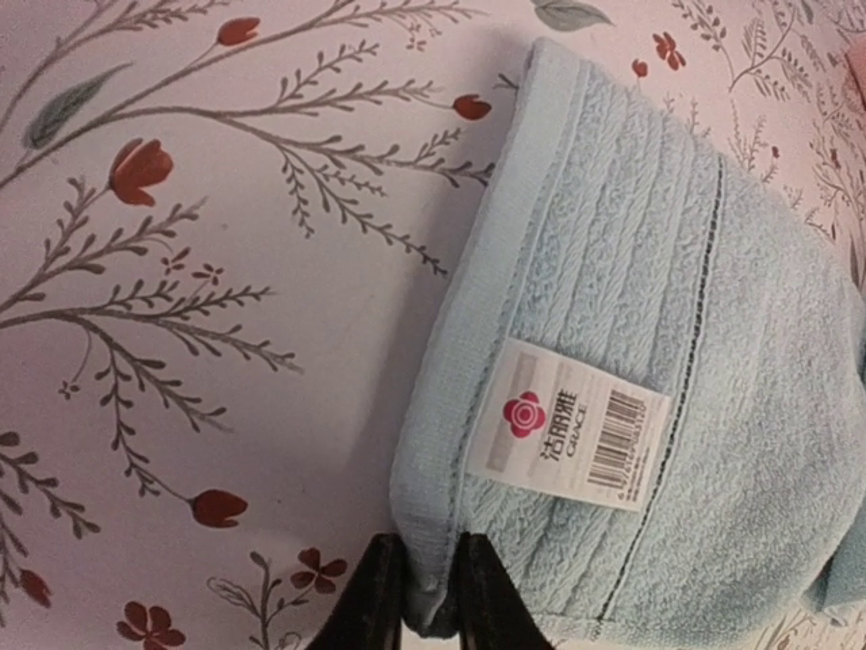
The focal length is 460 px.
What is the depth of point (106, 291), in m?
0.081
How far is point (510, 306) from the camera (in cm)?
9.8
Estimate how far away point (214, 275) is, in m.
0.088
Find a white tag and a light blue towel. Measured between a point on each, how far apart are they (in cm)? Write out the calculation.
White tag: pixel (566, 429), depth ≈ 9.6 cm
Light blue towel: pixel (627, 251), depth ≈ 11.0 cm
Offset across the image ≈ 4.6 cm
Depth offset = 11.0 - 9.6 = 1.4 cm
Straight-line distance = sqrt(offset across the image^2 + depth offset^2) = sqrt(4.6^2 + 1.4^2) = 4.8 cm
